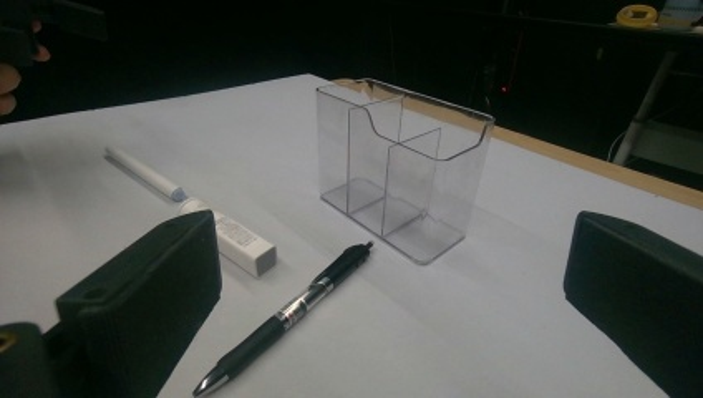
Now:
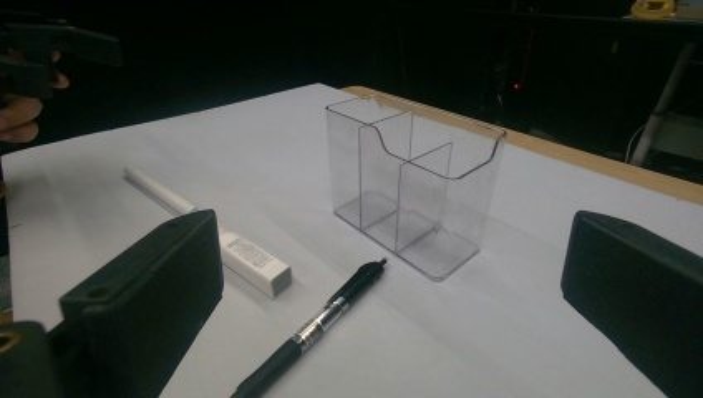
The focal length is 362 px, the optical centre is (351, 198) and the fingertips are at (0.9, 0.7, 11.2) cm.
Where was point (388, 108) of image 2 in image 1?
[379, 92]
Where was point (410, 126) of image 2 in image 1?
[400, 111]
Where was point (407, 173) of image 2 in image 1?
[395, 156]
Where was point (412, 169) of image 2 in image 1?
[401, 151]
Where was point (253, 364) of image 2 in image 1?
[236, 340]
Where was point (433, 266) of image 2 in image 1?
[419, 250]
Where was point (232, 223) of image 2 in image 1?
[217, 203]
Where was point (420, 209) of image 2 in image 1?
[407, 197]
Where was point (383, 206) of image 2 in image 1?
[371, 192]
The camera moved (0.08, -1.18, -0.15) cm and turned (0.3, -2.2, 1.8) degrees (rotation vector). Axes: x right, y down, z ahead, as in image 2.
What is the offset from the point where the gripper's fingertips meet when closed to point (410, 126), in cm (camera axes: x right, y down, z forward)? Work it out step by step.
Match in image 1: (400, 111)
Lens distortion: small
Without the rotation = (400, 111) rotated by (-0.3, 2.2, -1.8) degrees = (411, 111)
Disparity in y = 111 - 126 = -15 px
Pixels from centre = 111 - 198 = -87 px
Depth = (focal length * move down - pixels from centre * move ahead) / disparity = (362 * (-1.18) - (-87) * (-0.15)) / (-15) = (-427.16 - 13.05) / (-15) = -440.21 / (-15) = 29.3 cm
Right of the camera = (x - centre x) * depth / focal length = (410 - 351) * 29.3 / 362 = 4.8 cm
Down from the camera = (y - centre y) * depth / focal length = (126 - 198) * 29.3 / 362 = -5.8 cm
From the fingertips = (right, down, depth) - fingertips = (4.8, -5.8, 29.3) - (0.9, 0.7, 11.2) = (3.9, -6.5, 18.1) cm
Between the fingers? no
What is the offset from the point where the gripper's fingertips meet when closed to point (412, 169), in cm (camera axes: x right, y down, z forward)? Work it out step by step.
Match in image 1: (401, 151)
Lens distortion: small
Without the rotation = (401, 151) rotated by (-0.3, 2.2, -1.8) degrees = (414, 151)
Disparity in y = 151 - 169 = -18 px
Pixels from centre = 151 - 198 = -47 px
Depth = (focal length * move down - pixels from centre * move ahead) / disparity = (362 * (-1.18) - (-47) * (-0.15)) / (-18) = (-427.16 - 7.05) / (-18) = -434.21 / (-18) = 24.1 cm
Right of the camera = (x - centre x) * depth / focal length = (412 - 351) * 24.1 / 362 = 4.1 cm
Down from the camera = (y - centre y) * depth / focal length = (169 - 198) * 24.1 / 362 = -1.9 cm
From the fingertips = (right, down, depth) - fingertips = (4.1, -1.9, 24.1) - (0.9, 0.7, 11.2) = (3.2, -2.6, 12.9) cm
Between the fingers? no
